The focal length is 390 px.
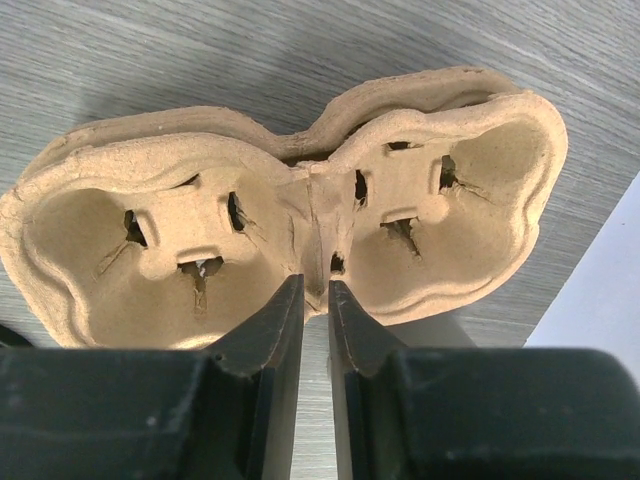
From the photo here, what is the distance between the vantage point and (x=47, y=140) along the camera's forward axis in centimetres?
17.6

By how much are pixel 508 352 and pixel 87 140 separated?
0.496 feet

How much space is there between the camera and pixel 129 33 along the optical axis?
166 millimetres

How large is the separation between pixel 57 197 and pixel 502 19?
0.22 meters

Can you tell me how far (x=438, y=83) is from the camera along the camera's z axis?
0.16 metres

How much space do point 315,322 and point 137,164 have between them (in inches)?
6.78

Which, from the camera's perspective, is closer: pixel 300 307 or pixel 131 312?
pixel 300 307

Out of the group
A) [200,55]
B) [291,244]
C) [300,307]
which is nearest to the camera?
[300,307]

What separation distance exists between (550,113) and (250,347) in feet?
0.46

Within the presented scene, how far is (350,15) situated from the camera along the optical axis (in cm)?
18.5

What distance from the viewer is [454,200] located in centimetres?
20.3

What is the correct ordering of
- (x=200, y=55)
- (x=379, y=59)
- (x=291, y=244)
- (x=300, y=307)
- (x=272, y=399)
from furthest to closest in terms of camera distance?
(x=379, y=59) → (x=200, y=55) → (x=291, y=244) → (x=300, y=307) → (x=272, y=399)

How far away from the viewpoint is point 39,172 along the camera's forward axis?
4.84 inches

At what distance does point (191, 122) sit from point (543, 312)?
1.035 ft

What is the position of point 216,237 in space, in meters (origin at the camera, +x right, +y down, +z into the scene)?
(-0.049, -0.001, 0.181)

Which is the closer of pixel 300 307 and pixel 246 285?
pixel 300 307

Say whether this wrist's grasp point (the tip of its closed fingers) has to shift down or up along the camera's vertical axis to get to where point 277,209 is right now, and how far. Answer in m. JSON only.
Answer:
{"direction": "up", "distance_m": 0.030}

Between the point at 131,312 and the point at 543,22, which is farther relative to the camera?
the point at 543,22

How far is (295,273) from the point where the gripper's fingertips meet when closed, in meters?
0.01

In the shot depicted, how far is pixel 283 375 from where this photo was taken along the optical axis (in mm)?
81

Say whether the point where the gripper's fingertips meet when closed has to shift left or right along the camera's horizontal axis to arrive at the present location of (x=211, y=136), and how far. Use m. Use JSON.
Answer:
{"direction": "left", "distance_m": 0.034}

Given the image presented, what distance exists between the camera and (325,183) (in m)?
0.14

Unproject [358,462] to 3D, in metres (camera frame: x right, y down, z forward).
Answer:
(0.006, 0.037, 0.064)

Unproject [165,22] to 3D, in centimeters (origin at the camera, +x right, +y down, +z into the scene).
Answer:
(-6.7, -9.4, 16.7)

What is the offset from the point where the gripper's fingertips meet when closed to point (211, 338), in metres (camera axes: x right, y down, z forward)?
(-0.044, 0.024, 0.017)

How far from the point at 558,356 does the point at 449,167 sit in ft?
0.58

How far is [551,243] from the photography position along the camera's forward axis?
0.29 m
